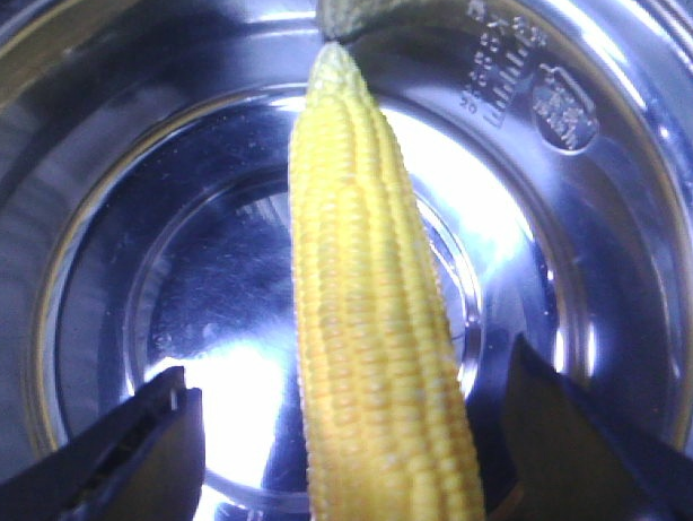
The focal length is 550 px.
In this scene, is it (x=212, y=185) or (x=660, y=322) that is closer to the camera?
(x=660, y=322)

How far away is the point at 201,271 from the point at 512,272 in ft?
0.40

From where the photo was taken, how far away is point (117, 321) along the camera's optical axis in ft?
0.71

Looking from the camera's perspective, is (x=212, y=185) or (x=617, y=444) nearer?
(x=617, y=444)

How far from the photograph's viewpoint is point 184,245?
229 mm

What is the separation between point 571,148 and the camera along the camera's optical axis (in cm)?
17.7

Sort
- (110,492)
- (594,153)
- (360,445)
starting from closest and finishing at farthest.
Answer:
(110,492) < (360,445) < (594,153)

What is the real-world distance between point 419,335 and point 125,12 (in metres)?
0.13

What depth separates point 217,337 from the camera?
0.720 feet

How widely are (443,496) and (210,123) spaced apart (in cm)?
16.0

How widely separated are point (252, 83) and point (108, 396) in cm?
13.1

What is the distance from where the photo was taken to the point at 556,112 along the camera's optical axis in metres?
0.17

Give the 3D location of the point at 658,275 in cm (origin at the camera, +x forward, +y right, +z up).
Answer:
(14.9, 8.2, -0.4)

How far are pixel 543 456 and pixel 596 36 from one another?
115 millimetres

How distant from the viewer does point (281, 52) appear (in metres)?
0.20

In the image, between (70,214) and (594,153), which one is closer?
(594,153)

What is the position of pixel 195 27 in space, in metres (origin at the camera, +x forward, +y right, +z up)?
(0.186, -0.051, 0.078)

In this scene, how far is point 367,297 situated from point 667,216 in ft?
0.27

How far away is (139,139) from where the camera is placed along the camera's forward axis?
213 mm

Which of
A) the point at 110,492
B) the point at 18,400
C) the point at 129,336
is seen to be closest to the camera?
the point at 110,492

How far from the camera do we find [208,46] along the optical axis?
0.20m

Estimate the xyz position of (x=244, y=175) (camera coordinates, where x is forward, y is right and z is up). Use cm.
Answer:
(23.0, -4.3, 3.5)

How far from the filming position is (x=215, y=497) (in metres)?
0.20
